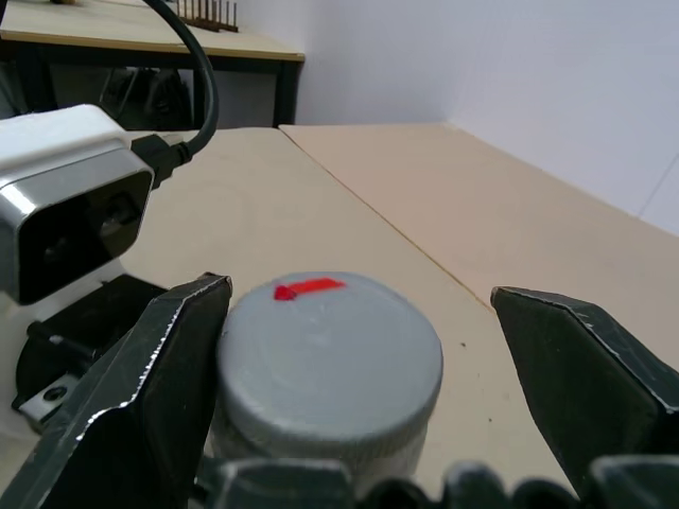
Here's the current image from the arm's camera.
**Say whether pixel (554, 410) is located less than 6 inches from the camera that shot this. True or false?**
True

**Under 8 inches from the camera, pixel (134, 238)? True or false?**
True

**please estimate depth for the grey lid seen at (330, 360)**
3.2 inches

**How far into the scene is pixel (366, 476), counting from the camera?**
2.8 inches

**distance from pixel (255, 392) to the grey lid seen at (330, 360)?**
0.6 inches

